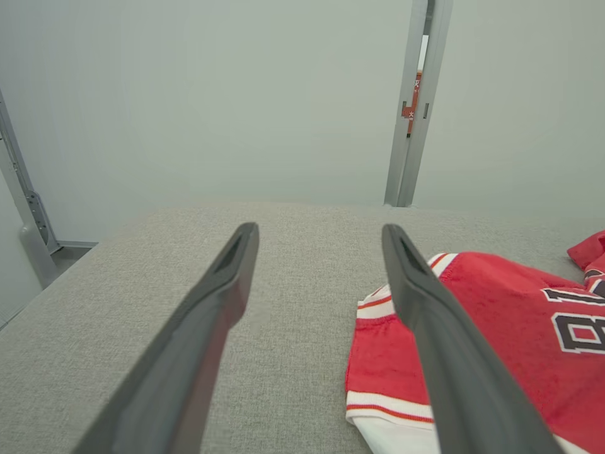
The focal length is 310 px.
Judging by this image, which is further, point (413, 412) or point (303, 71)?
point (303, 71)

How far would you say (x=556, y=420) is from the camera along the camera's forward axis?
18.3 cm

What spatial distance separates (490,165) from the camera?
0.759m

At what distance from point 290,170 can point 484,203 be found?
1.733 feet

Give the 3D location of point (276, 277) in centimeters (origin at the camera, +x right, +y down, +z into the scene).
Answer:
(-2.8, 5.4, 32.9)

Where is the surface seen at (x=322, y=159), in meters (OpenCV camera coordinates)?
(0.051, -0.173, 0.777)

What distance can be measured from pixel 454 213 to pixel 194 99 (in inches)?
24.48

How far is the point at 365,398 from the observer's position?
8.25 inches

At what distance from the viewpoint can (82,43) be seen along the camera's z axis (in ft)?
2.208

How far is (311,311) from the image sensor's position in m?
0.289

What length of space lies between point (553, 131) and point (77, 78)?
1.153 metres

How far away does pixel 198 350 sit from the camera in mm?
66

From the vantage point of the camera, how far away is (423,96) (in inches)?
27.35

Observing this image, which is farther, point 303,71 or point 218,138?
point 218,138

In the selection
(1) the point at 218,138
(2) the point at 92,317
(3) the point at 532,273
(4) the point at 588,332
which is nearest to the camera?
(4) the point at 588,332

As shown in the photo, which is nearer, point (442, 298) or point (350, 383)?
point (442, 298)

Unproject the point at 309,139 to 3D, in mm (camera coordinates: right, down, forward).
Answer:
(18, -217, 755)

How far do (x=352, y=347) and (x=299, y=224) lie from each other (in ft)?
0.717

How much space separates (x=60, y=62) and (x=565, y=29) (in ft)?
3.736

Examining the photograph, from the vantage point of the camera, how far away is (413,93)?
69.9 centimetres

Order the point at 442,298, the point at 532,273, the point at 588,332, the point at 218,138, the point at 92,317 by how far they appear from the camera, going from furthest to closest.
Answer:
the point at 218,138 → the point at 92,317 → the point at 532,273 → the point at 588,332 → the point at 442,298

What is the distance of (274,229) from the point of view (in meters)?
0.421

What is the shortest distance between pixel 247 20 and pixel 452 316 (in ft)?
2.454
